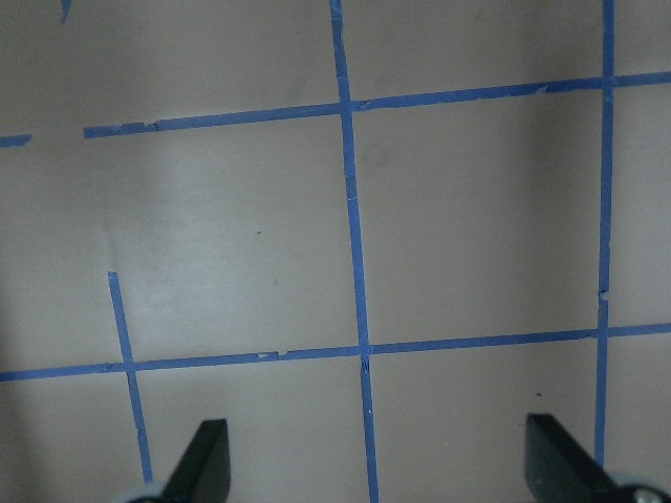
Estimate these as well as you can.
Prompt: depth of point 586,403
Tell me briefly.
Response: Depth: 50.2 cm.

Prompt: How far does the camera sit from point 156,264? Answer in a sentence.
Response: The camera is 48.6 cm from point 156,264.

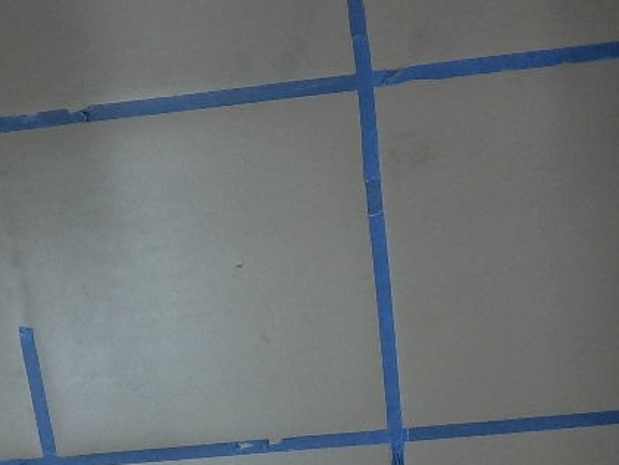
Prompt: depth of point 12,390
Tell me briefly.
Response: Depth: 47.6 cm.

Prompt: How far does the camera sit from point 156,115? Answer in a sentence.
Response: The camera is 43.9 cm from point 156,115.

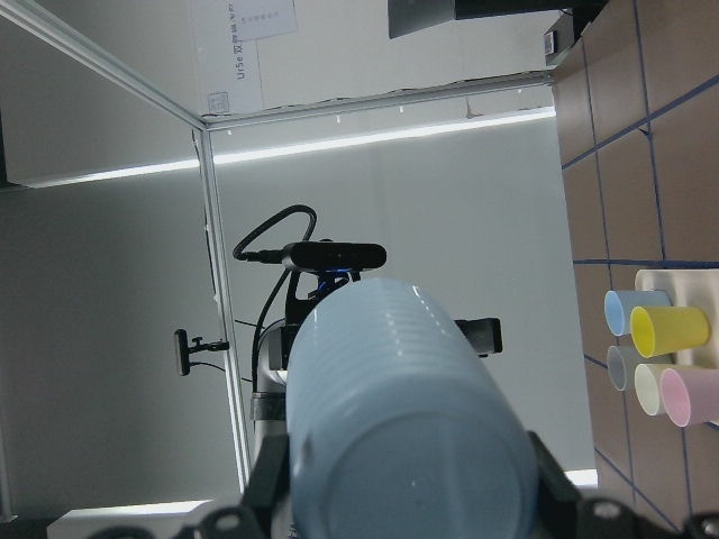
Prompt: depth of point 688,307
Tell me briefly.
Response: Depth: 76.1 cm.

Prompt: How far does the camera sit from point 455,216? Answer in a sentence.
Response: The camera is 243.1 cm from point 455,216.

